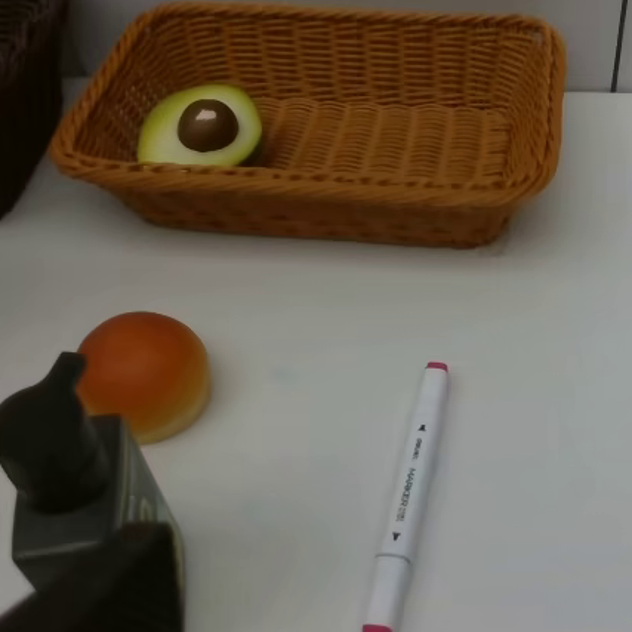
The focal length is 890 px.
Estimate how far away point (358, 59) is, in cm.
63.8
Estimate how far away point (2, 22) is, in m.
0.64
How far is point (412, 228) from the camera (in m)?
0.54
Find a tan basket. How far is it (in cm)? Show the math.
Pixel: (363, 196)
Edges: (64, 113), (561, 134)
Apparent span = √((561 - 64)² + (134 - 113)²) = 497 px
Physical span ≈ 29.9 cm
Distance from the camera = focal length × physical span / apparent span = 890 × 29.9 / 497 = 53.5 cm
